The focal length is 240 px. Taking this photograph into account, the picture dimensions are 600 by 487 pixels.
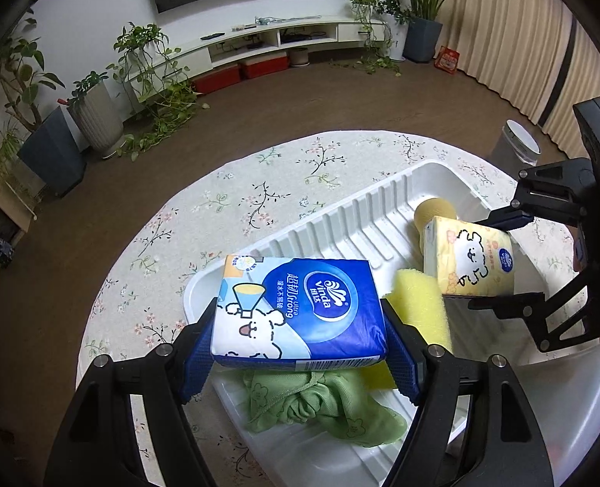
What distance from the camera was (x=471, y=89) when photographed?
4.727ft

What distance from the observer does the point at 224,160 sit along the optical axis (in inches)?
37.24

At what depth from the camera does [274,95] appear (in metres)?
1.220

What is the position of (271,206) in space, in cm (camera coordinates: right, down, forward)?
(-2.7, -3.5, 22.1)

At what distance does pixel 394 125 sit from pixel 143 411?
51.96 inches

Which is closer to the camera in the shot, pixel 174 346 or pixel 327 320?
pixel 174 346

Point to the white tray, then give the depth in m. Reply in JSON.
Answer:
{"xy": [339, 226], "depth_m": 0.188}

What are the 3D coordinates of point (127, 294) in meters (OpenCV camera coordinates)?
(-0.164, 0.049, 0.179)

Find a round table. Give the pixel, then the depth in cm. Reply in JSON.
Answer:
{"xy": [262, 179], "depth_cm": 23.9}

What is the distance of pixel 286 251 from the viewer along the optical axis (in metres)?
0.177

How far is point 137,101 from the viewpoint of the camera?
1.070 metres

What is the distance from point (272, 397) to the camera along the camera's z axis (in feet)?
0.327

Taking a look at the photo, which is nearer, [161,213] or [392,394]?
[392,394]

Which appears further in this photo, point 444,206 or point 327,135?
point 327,135

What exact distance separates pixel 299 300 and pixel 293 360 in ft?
0.084

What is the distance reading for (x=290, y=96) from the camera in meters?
1.202

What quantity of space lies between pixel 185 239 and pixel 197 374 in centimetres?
16.0

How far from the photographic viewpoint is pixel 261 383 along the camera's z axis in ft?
0.334

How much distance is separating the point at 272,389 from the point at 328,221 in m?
0.125
